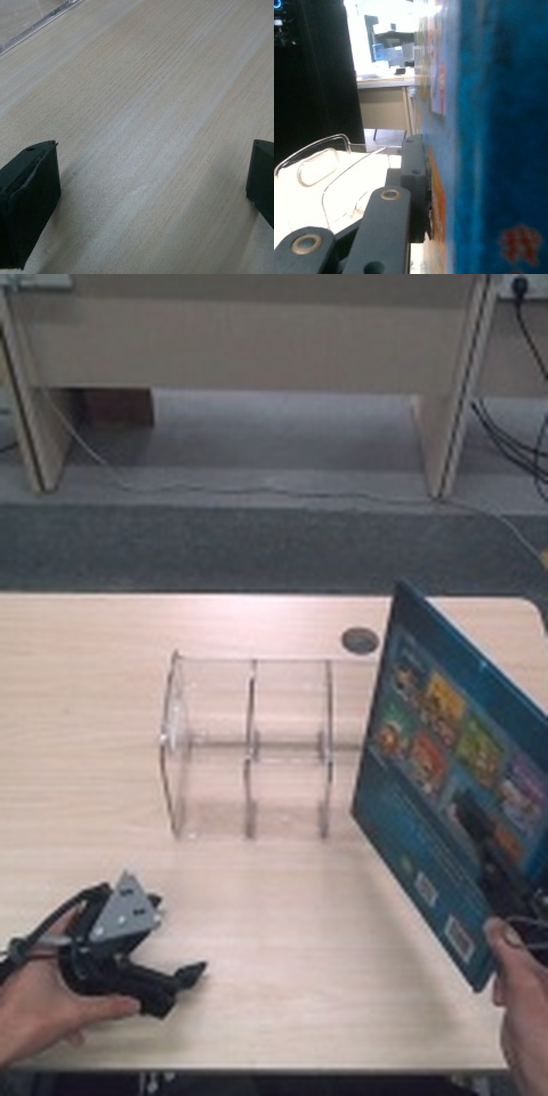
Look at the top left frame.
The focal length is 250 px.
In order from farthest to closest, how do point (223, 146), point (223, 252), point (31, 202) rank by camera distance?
point (223, 146), point (223, 252), point (31, 202)

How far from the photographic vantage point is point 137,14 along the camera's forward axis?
0.545 ft

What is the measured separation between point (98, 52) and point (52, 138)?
0.06 m

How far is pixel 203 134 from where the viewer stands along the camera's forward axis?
0.12m

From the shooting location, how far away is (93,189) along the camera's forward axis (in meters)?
0.11

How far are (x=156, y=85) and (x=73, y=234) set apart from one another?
3.37 inches

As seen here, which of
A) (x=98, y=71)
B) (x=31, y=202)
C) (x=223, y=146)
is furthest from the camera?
(x=98, y=71)

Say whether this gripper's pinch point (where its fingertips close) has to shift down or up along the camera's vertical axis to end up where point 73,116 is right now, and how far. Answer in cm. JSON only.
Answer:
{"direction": "up", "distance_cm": 1.8}

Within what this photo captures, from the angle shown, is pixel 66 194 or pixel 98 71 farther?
pixel 98 71

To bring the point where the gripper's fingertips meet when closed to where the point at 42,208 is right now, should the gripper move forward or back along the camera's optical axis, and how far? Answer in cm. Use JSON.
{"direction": "back", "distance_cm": 3.6}

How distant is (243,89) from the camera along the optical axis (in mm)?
136

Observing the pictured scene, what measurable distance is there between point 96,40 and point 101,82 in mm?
34

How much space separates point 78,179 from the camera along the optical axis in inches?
4.30

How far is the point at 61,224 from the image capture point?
10.0cm

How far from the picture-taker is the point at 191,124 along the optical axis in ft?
0.41

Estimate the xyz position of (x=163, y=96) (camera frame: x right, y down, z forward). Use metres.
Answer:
(0.014, -0.022, 0.132)

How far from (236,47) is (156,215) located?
0.11m

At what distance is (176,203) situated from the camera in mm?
105

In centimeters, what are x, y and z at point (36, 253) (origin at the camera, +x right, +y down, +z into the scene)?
(-3.9, 4.5, 9.4)

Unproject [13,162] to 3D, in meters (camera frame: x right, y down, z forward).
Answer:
(-0.037, 0.008, 0.074)

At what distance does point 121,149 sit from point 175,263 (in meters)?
0.05

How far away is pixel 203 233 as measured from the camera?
9.9cm

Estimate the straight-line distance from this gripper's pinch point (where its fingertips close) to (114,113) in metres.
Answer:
0.03

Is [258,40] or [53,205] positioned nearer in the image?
[53,205]

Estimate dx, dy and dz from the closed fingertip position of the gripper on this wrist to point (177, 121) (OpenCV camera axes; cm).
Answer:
(1.2, -1.5, 1.1)
